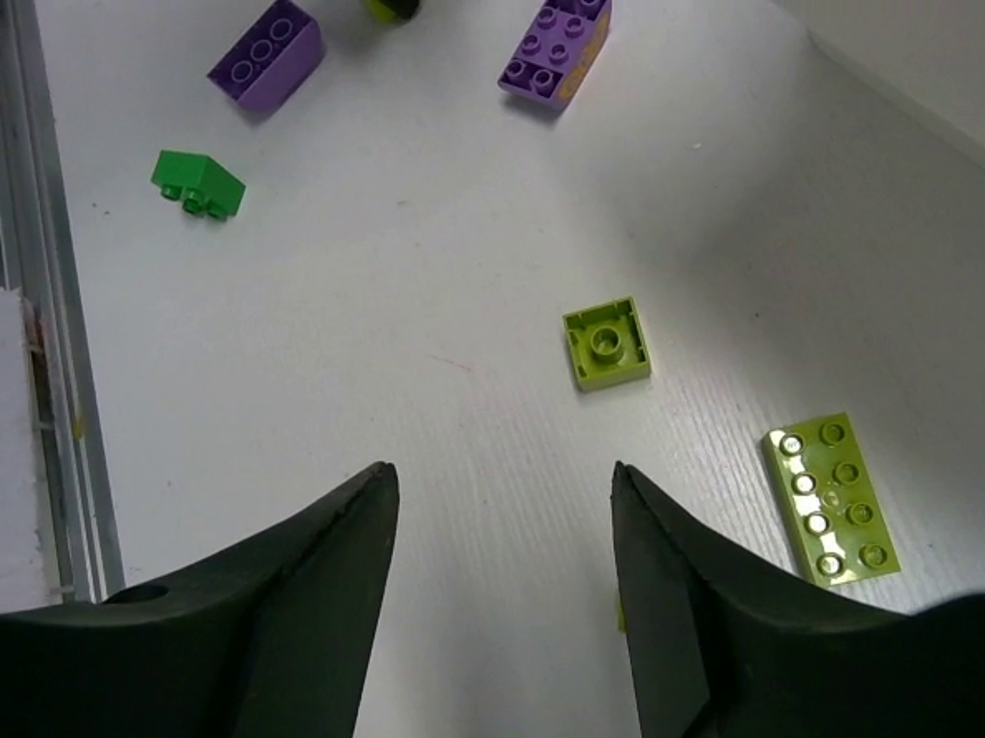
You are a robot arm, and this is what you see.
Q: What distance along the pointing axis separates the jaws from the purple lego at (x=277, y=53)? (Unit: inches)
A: 11.8 inches
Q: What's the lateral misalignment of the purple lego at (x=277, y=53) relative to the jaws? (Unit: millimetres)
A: left: 138 millimetres
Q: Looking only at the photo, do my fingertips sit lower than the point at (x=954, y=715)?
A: no
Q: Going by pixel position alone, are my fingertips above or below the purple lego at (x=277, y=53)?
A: below
